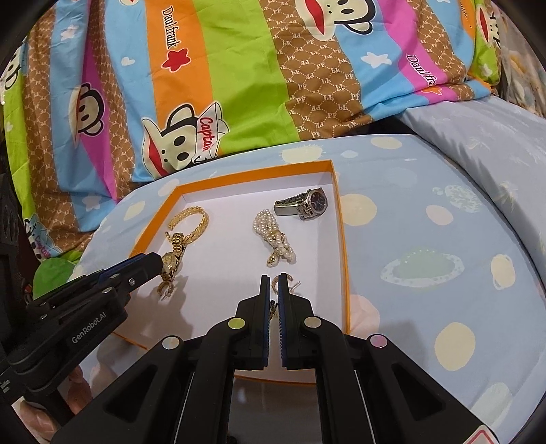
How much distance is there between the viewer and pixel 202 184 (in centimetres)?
26.1

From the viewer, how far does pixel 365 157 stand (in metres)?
0.258

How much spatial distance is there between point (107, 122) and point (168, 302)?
1.974ft

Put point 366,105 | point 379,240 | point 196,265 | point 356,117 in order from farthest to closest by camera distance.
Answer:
point 356,117
point 366,105
point 196,265
point 379,240

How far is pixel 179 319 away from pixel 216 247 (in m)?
0.081

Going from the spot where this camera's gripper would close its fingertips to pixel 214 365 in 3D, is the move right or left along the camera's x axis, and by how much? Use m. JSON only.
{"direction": "left", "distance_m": 0.020}

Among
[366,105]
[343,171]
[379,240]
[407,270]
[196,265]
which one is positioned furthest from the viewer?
[366,105]

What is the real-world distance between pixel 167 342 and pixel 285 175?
208 millimetres

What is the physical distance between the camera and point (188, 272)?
19.3 cm

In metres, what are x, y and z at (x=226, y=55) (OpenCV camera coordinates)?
(-0.103, -0.370, 0.327)

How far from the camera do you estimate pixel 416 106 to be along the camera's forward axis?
0.922 feet

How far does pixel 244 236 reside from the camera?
20.9cm

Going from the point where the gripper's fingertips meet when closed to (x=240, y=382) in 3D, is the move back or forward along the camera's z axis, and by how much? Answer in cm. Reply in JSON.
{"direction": "back", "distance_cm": 1.8}

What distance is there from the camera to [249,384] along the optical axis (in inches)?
4.31

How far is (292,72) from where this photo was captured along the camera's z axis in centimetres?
33.9

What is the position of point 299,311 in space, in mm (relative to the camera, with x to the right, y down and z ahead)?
(11, 36, 88)

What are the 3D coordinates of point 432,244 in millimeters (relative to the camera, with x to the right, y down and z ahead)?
(134, 12, 143)

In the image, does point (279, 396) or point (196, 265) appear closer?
point (279, 396)

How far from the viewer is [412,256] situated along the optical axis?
0.142 meters

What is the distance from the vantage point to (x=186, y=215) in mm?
260

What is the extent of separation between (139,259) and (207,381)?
0.123 meters

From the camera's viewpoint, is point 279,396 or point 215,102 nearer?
point 279,396

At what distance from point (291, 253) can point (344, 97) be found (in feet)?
1.014

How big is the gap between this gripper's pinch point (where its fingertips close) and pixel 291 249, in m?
0.052

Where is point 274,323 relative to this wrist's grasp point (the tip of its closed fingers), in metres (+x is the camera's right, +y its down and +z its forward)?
(-0.001, 0.029, 0.010)

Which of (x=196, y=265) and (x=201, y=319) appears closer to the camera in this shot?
(x=201, y=319)

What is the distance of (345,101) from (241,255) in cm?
32.1
